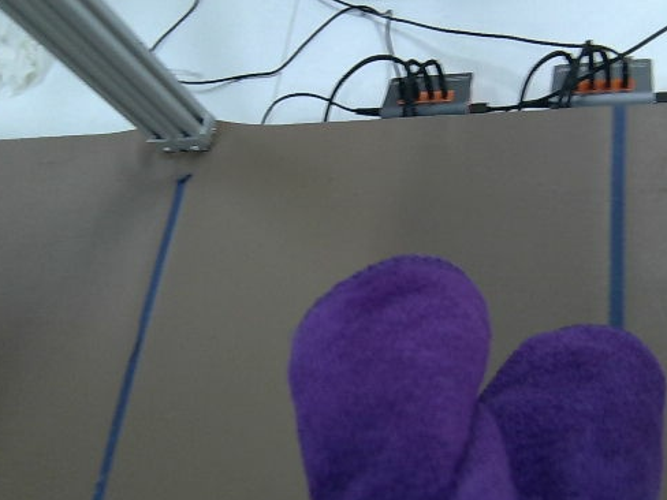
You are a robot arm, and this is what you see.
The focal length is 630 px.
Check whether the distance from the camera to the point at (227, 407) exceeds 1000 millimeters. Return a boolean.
False
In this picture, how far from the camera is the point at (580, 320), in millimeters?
Approximately 438 millimeters.
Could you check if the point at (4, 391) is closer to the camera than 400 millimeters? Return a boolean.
False
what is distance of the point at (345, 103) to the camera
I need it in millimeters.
Approximately 739 millimeters.
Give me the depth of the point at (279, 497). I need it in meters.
Approximately 0.472 meters.
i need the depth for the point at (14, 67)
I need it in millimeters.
Approximately 982 millimeters.
